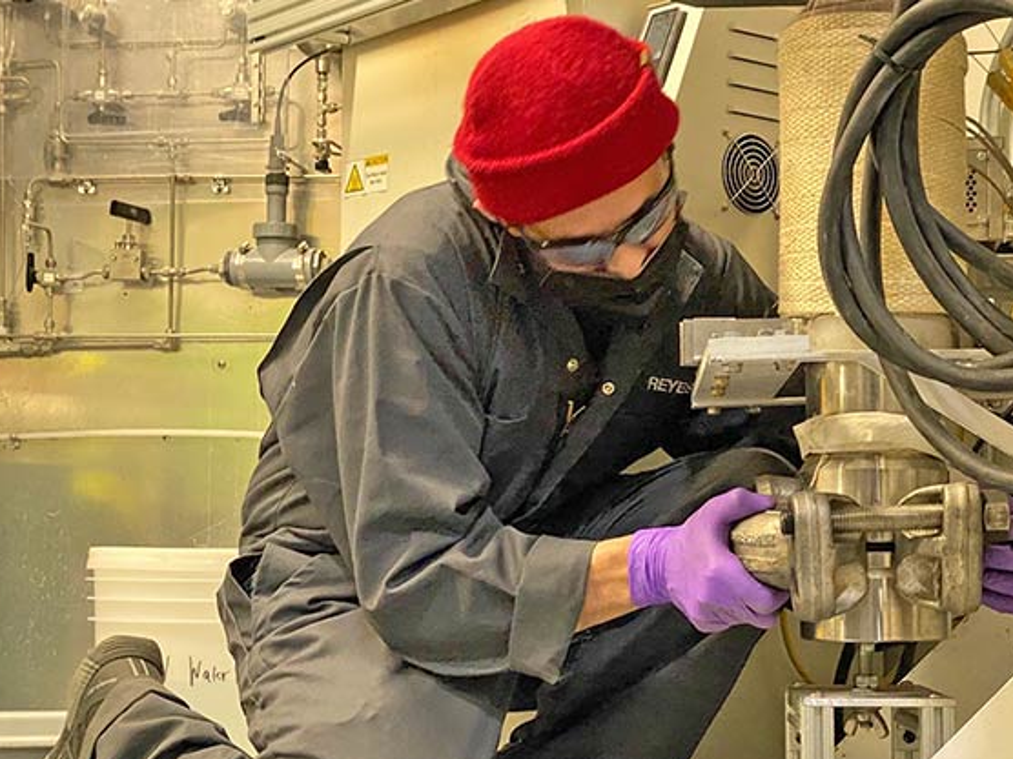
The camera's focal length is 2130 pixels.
Q: which is nearer, the red knit beanie or the white plastic bucket at [172, 621]
A: The closer one is the red knit beanie.
Q: which is nearer, the purple nitrile glove at [704, 568] or the spot at [99, 53]
A: The closer one is the purple nitrile glove at [704, 568].
Q: which is nearer, the spot at [733, 286] or the spot at [112, 261]
A: The closer one is the spot at [733, 286].
Q: What depth would a depth sensor at the camera report for the safety glasses?
A: Approximately 212cm.
Q: What distance is the spot at [414, 512] from the camera at?
A: Close to 205cm.
Q: Measure the purple nitrile glove at [704, 568] to the safety glasses at [614, 239], straight line.
A: My estimate is 38cm.
Q: Based on this photo, what's the distance between the white plastic bucket at [172, 621] and the red knit beanie at [560, 119]?
A: ~130cm
Q: Measure the straight-line distance from the spot at [112, 261] to the spot at [733, 286].
A: ~194cm
